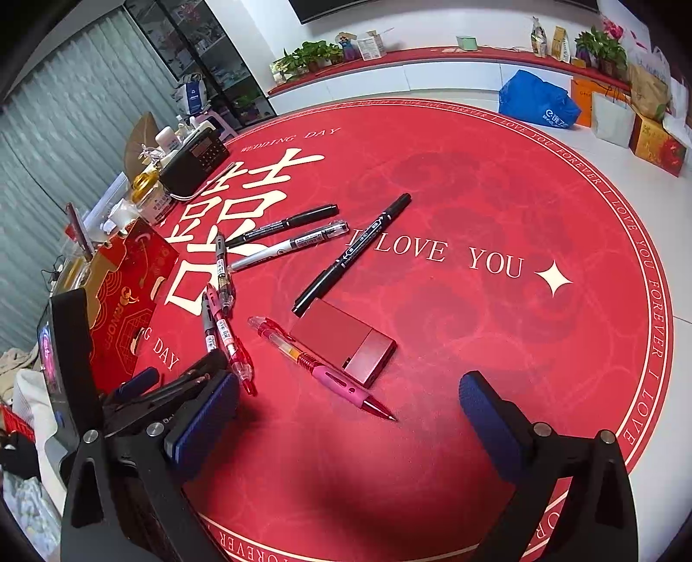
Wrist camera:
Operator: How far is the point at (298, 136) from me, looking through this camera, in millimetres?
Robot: 403 mm.
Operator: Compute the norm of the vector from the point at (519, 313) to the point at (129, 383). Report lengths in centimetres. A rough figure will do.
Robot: 32 cm.
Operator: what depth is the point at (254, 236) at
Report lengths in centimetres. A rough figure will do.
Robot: 27 cm.
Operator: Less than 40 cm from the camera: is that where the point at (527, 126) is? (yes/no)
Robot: Yes.
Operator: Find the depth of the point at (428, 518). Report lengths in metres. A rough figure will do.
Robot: 0.11 m.
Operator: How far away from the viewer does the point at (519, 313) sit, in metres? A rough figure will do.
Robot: 0.15 m.
